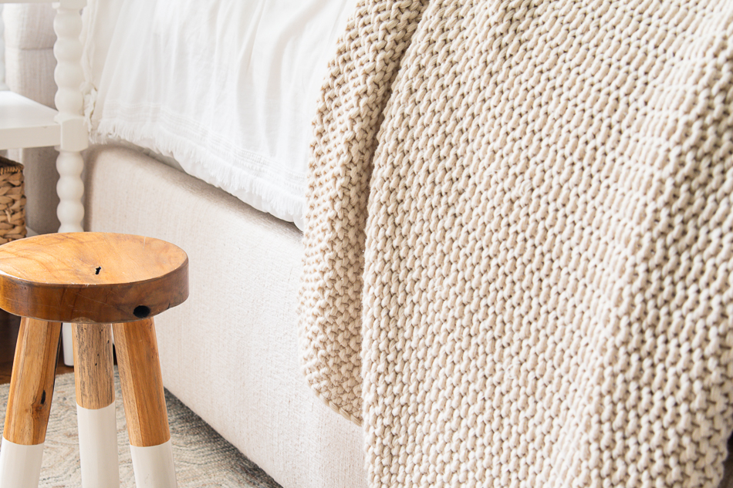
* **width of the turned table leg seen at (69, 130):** 0.04 m.
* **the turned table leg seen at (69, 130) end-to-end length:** 0.62 m.
